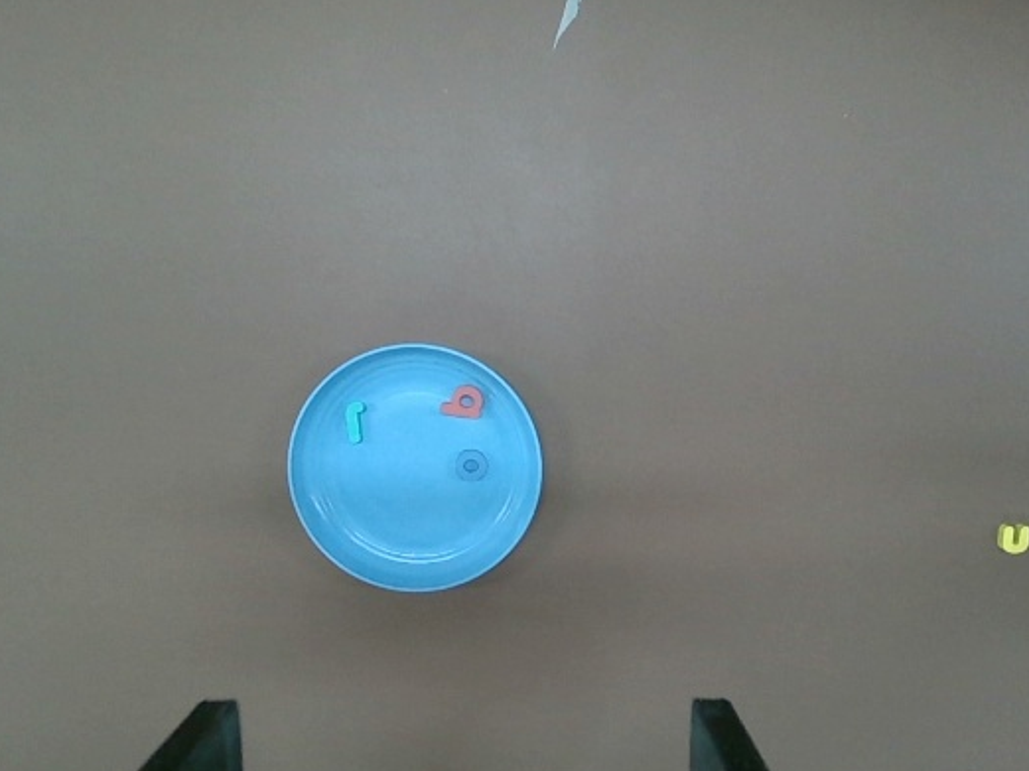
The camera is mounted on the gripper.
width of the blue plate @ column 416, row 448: 20 centimeters
